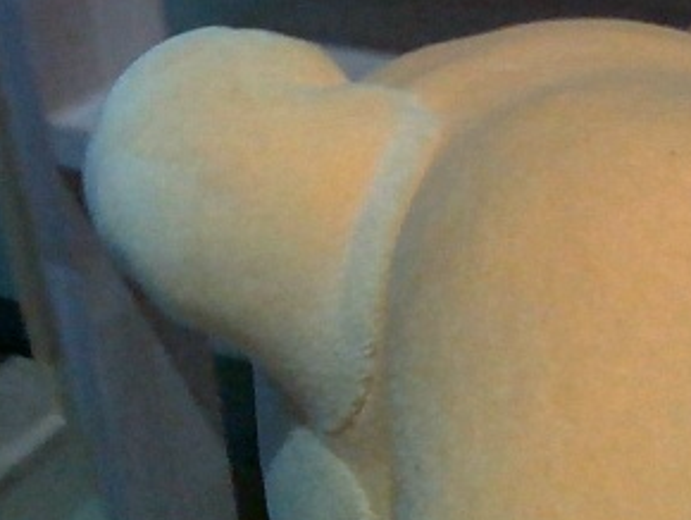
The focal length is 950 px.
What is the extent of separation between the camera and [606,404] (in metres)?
0.066

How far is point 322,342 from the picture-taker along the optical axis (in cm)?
12.2

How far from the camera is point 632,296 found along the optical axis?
0.069 meters

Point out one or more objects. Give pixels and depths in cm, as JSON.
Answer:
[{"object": "orange-yellow plush animal", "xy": [608, 351], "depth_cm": 6.8}]

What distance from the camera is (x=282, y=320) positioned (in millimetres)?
126

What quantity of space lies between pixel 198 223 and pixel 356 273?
0.030 m

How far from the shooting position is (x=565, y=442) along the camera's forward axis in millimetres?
66

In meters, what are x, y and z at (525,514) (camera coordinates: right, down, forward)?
(0.013, 0.018, 0.066)

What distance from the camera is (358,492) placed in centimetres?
12.3

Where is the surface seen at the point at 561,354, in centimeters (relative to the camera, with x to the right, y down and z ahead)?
(1.6, 0.7, 6.9)

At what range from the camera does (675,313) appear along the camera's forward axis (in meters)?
0.068

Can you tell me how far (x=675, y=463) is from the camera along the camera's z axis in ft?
0.211
